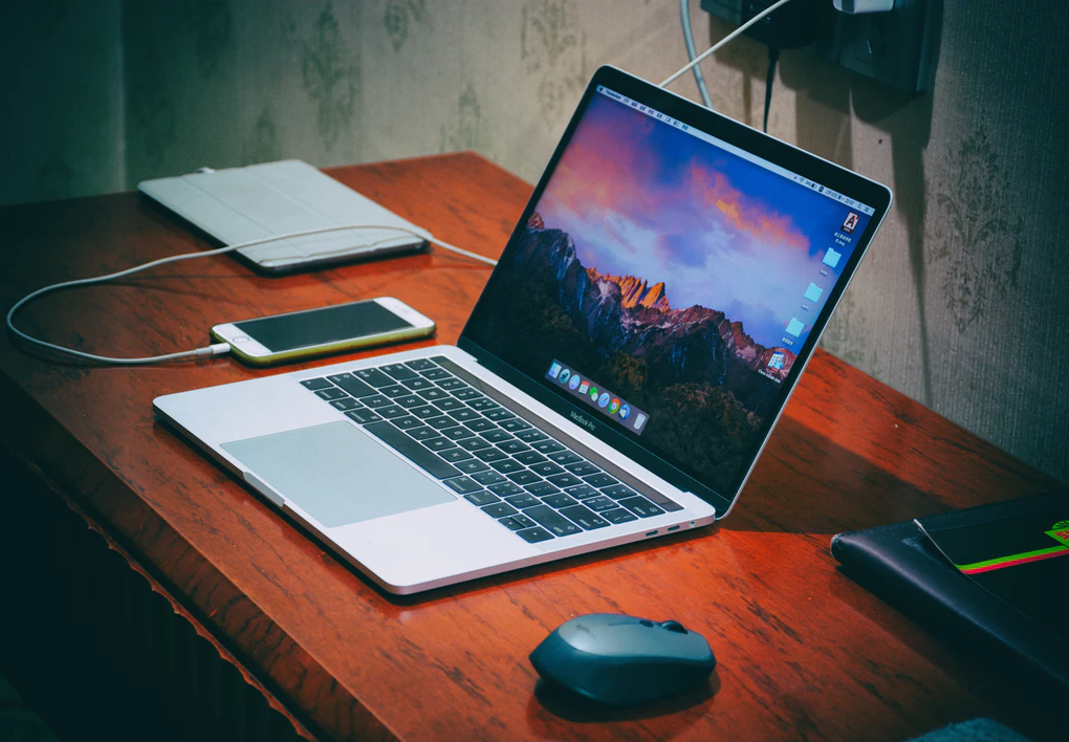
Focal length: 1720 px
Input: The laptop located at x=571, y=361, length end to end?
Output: 0.364 m
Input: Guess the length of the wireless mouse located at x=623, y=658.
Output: 0.083 m
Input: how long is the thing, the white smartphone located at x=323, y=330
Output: 0.133 m
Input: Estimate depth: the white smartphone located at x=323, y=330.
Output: 1.055 m
